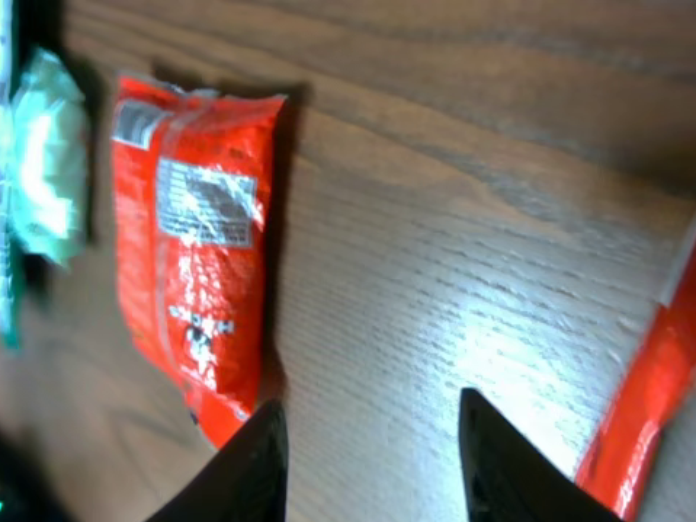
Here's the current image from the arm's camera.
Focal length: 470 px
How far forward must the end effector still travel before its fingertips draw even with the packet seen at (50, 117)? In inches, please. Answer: Close to 7.6 in.
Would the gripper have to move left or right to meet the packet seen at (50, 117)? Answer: Left.
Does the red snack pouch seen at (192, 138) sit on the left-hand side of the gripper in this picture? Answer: yes
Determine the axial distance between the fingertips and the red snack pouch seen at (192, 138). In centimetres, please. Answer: 11.7 cm in the pointing direction.
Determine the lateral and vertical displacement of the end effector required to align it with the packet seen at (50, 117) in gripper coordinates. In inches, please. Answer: Move the gripper 6.7 in left and 1.4 in up.
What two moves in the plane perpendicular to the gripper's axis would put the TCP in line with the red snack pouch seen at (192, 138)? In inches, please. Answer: Move 2.6 in left and 1.5 in up.
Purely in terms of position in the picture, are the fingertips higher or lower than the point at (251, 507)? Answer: The fingertips are higher in the picture.
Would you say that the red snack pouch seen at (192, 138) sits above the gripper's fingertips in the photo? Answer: Yes.
